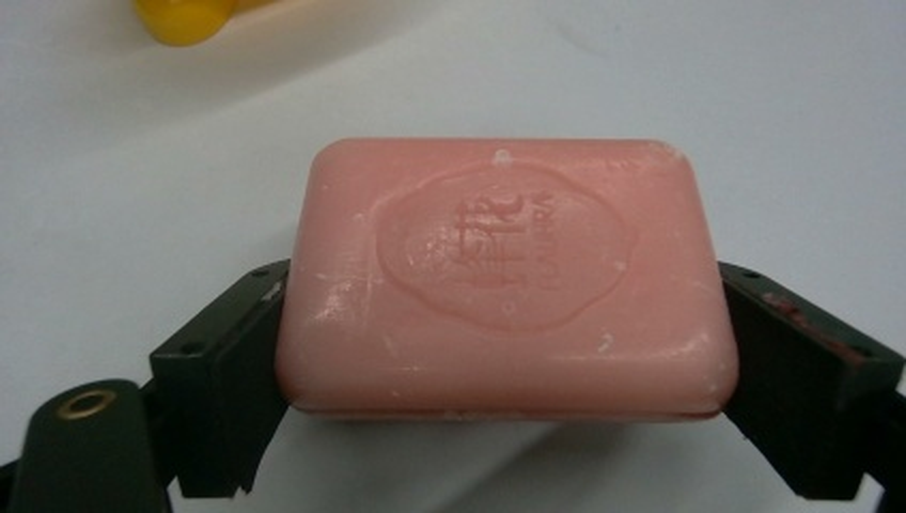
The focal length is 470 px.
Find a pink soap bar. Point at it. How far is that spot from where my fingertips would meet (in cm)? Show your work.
Where the fingertips would meet: at (492, 287), depth ≈ 11.4 cm
Pink soap bar: at (505, 291), depth ≈ 7.4 cm
Forward = object depth - fingertip depth = 7.4 - 11.4 = -4.0 cm
Right of the fingertips ≈ -0.1 cm
Down from the fingertips ≈ -0.2 cm
Total distance = √(forward² + right² + down²) = √((-4.0)² + (-0.1)² + (-0.2)²) = 4.0 cm
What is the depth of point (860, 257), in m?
0.126
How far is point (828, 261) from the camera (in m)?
0.125
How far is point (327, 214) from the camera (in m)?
0.081
